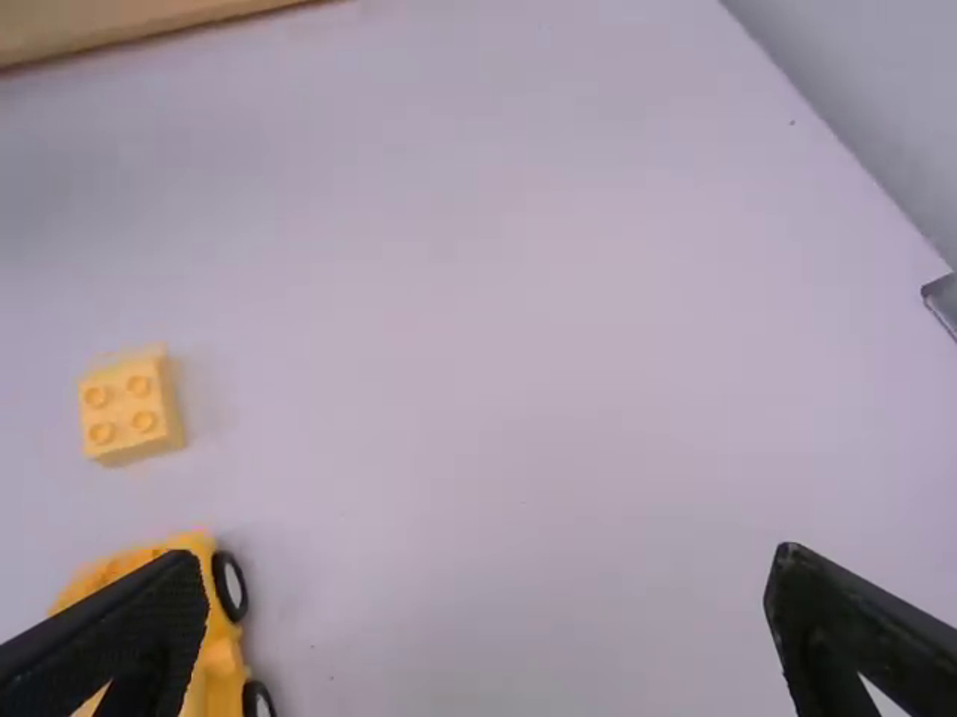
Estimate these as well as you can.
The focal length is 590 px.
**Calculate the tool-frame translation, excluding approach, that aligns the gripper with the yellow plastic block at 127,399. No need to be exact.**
147 mm left / 45 mm down

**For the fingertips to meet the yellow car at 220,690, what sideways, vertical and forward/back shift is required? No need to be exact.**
87 mm left / 107 mm down / 55 mm forward

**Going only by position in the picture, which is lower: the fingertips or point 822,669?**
point 822,669

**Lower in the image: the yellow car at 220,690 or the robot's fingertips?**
the yellow car at 220,690

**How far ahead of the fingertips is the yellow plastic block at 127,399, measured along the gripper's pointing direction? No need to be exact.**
139 mm

